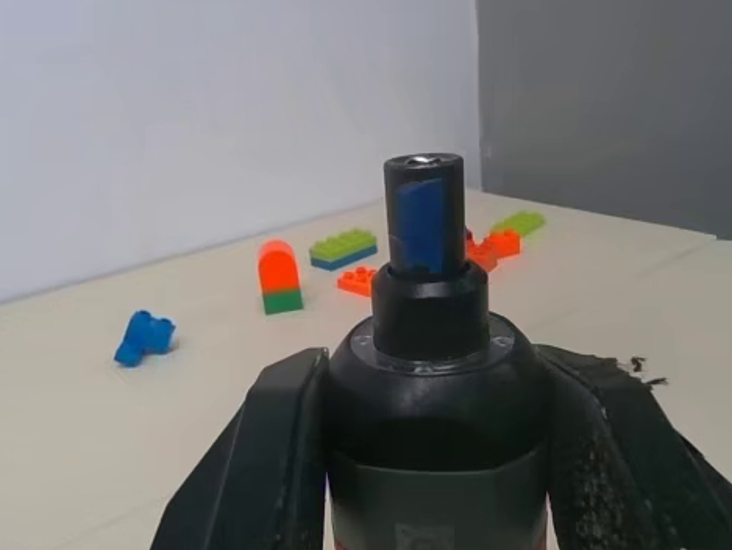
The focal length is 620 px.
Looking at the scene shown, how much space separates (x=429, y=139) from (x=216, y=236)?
12.67 inches

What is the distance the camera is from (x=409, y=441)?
0.254 feet

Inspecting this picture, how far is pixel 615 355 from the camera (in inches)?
15.12

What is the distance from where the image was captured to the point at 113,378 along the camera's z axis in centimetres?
41.9

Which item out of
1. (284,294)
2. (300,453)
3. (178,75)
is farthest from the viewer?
(178,75)

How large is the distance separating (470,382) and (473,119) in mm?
838

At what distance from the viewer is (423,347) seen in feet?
0.27

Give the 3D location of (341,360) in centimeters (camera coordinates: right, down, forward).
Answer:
(-0.4, 1.2, 8.8)

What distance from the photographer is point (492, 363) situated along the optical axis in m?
0.08

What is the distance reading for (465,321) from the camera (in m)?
0.08

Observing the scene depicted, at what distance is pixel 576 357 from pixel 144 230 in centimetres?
61.4

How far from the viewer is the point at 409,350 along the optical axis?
3.23 inches

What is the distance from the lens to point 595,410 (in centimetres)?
7.2

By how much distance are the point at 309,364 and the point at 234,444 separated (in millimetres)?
21

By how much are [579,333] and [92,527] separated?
1.034 ft

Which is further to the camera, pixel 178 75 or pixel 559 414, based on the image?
pixel 178 75

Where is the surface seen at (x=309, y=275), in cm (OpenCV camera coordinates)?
(-5.3, 0.1, 57.6)

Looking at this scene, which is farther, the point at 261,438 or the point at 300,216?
the point at 300,216

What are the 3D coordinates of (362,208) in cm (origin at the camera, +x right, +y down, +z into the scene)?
(-0.4, -8.2, 77.9)

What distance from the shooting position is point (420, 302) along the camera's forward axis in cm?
8.1

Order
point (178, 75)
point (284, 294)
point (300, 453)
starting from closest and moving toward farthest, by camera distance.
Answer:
point (300, 453) → point (284, 294) → point (178, 75)

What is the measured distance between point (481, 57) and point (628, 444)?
85.6cm

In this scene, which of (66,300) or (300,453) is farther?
(66,300)
